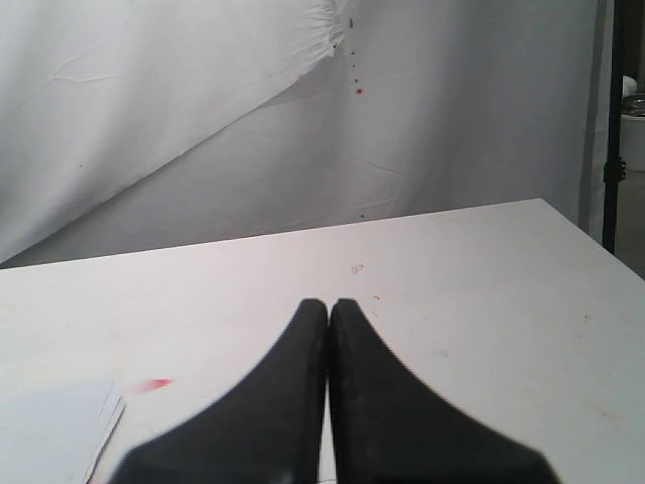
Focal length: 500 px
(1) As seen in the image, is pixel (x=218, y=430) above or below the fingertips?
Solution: below
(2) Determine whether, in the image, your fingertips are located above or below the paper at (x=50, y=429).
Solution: above
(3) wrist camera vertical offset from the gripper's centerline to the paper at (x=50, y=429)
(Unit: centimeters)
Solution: 22.3 down
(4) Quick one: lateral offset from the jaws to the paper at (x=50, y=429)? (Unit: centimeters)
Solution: 21.6 to the left
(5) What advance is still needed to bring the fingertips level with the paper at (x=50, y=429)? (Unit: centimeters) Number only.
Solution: 22.1
